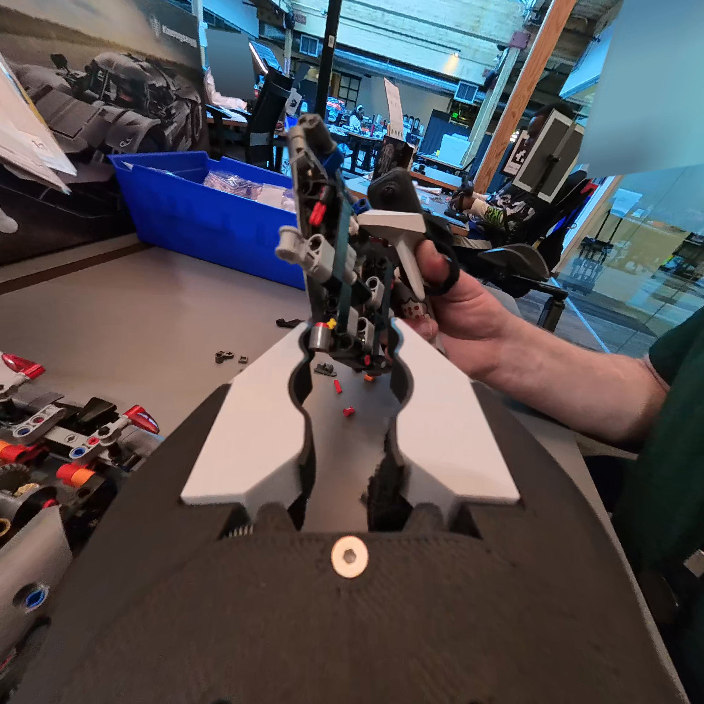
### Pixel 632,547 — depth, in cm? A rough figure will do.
Somewhere near 24 cm.

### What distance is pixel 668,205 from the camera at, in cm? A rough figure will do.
Somewhere near 289 cm.

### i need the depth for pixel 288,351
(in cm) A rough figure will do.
Pixel 288,351 sits about 11 cm away.

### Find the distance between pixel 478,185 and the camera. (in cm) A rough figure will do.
I'd say 339 cm.

